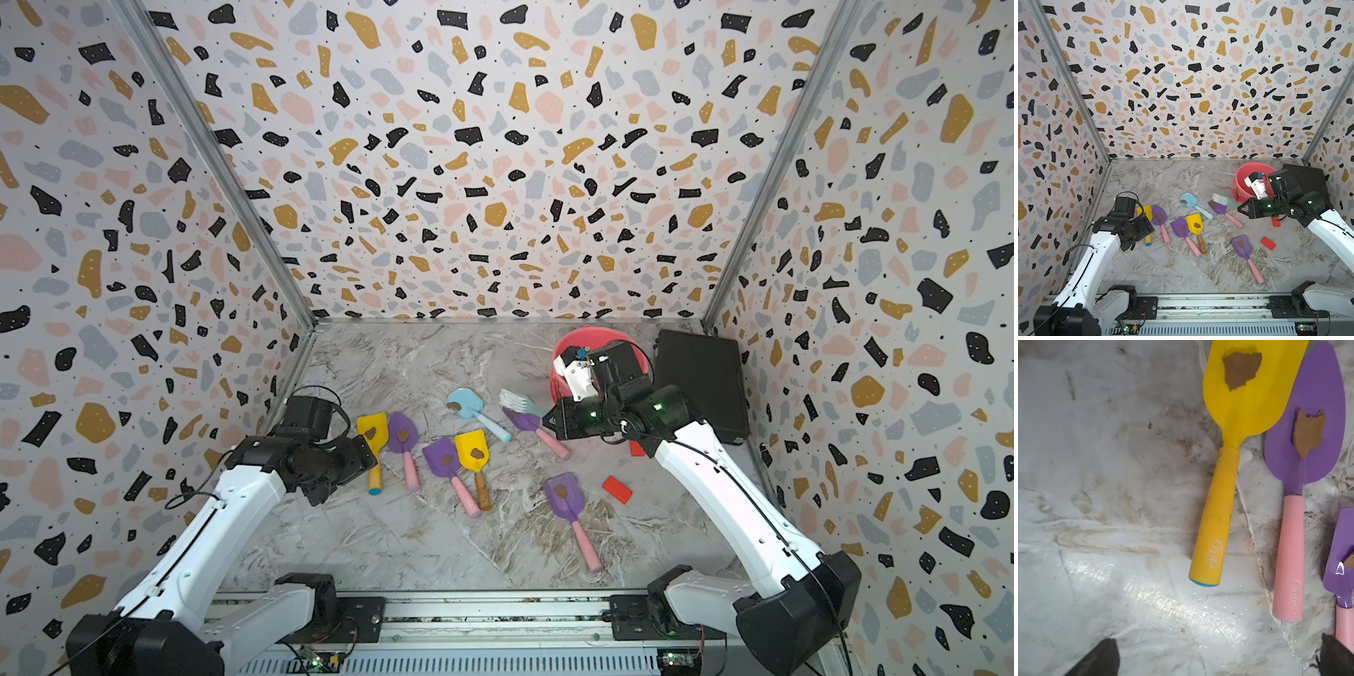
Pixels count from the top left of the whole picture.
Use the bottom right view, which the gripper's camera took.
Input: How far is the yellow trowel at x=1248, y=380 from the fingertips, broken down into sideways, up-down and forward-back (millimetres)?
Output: 23 mm right, 100 mm up and 139 mm forward from the fingertips.
